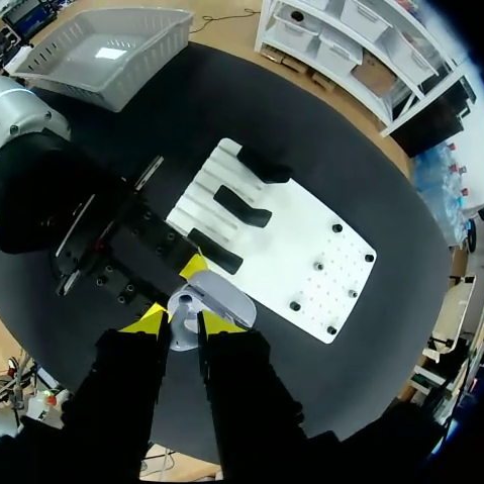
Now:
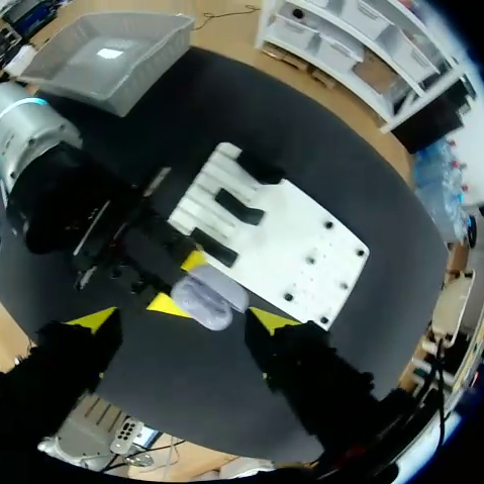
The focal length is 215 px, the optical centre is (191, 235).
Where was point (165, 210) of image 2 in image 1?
[162, 211]
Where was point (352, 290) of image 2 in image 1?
[360, 298]
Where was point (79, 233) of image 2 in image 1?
[59, 231]
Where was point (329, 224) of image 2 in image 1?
[338, 227]
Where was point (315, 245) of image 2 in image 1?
[323, 249]
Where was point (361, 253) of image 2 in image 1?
[370, 258]
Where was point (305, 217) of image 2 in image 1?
[312, 219]
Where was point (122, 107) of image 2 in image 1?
[117, 102]
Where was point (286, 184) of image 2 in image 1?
[291, 183]
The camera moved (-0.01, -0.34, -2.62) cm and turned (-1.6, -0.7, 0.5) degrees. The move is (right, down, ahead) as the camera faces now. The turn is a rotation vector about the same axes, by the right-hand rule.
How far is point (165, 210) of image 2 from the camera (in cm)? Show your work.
Match in image 1: (162, 211)
Lens distortion: small
Without the rotation = (162, 211) rotated by (1.6, 0.7, -0.5) degrees = (164, 205)
Disparity in y = 205 - 210 = -5 px, too small to triangulate
Depth ≈ 29.3 cm
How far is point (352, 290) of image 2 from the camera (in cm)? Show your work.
Match in image 1: (360, 298)
Lens distortion: too large to triangulate
Depth ≈ 26.4 cm
